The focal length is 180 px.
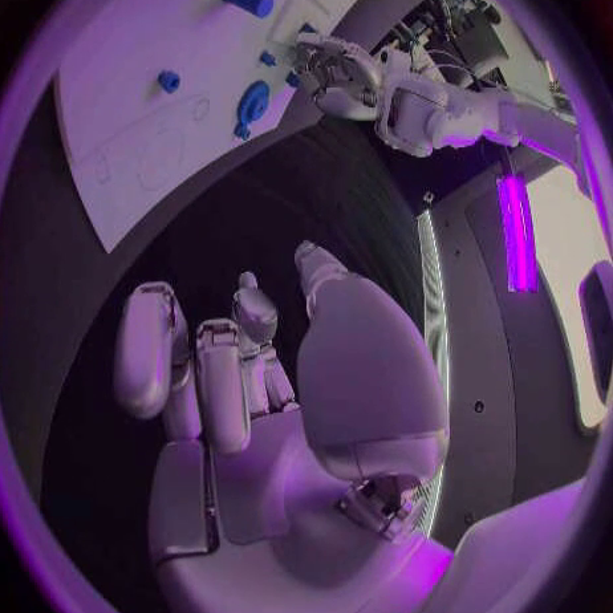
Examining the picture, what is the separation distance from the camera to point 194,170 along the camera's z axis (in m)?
0.204

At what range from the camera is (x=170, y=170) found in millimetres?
157

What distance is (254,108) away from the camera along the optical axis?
0.193m

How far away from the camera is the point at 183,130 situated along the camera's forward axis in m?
0.133

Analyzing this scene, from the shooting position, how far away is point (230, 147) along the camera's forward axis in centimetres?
24.6

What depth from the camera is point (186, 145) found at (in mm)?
153
